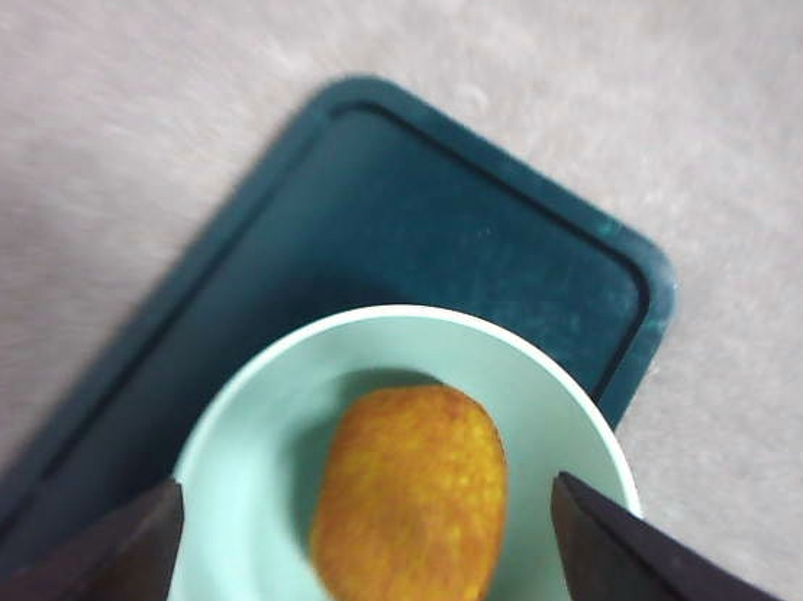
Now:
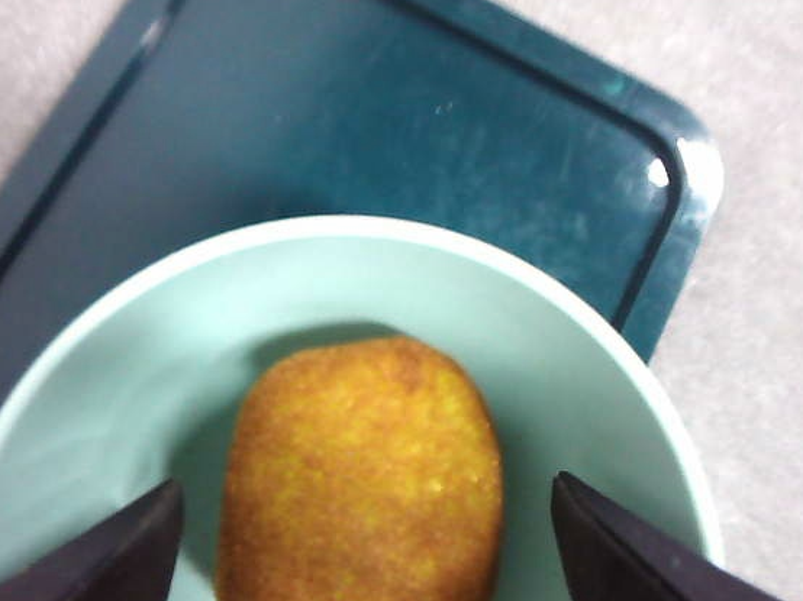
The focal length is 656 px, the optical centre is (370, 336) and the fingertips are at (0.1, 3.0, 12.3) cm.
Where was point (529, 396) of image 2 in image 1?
[529, 433]
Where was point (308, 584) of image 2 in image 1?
[377, 536]
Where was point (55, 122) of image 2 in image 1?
[216, 220]
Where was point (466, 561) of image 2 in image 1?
[480, 530]
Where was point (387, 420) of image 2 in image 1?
[436, 436]
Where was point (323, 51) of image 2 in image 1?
[402, 189]
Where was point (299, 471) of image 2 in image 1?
[378, 462]
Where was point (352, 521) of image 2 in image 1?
[409, 497]
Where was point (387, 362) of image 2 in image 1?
[438, 400]
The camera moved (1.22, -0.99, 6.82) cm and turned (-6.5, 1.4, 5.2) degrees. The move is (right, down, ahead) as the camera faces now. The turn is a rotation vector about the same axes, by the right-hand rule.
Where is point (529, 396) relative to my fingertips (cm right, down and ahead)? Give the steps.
Match in image 1: (529, 433)
Lens distortion: small
With the camera's turn undone = (529, 433) rotated by (6.5, -1.4, -5.2) degrees = (515, 344)
Parallax in y = 344 - 396 = -52 px
Pixels from centre = 344 - 336 = 8 px
Depth = (focal length * move down - pixels from centre * move ahead) / parallax = (656 * (-0.99) - 8 * 6.82) / (-52) = (-649.44 - 54.56) / (-52) = -704 / (-52) = 13.5 cm
Right of the camera = (x - centre x) * depth / focal length = (529 - 370) * 13.5 / 656 = 3.3 cm
Down from the camera = (y - centre y) * depth / focal length = (396 - 336) * 13.5 / 656 = 1.2 cm
From the fingertips = (right, down, depth) - fingertips = (3.3, 1.2, 13.5) - (0.1, 3.0, 12.3) = (3.2, -1.8, 1.2) cm
Between the fingers? no
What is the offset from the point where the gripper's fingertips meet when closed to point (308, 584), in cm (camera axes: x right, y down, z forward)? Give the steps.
Match in image 1: (377, 536)
Lens distortion: small
With the camera's turn undone = (377, 536) rotated by (6.5, -1.4, -5.2) degrees = (375, 456)
Parallax in y = 456 - 584 = -128 px
Pixels from centre = 456 - 336 = 120 px
Depth = (focal length * move down - pixels from centre * move ahead) / parallax = (656 * (-0.99) - 120 * 6.82) / (-128) = (-649.44 - 818.4) / (-128) = -1467.84 / (-128) = 11.5 cm
Right of the camera = (x - centre x) * depth / focal length = (308 - 370) * 11.5 / 656 = -1.1 cm
Down from the camera = (y - centre y) * depth / focal length = (584 - 336) * 11.5 / 656 = 4.3 cm
From the fingertips = (right, down, depth) - fingertips = (-1.1, 4.3, 11.5) - (0.1, 3.0, 12.3) = (-1.2, 1.3, -0.8) cm
Between the fingers? yes
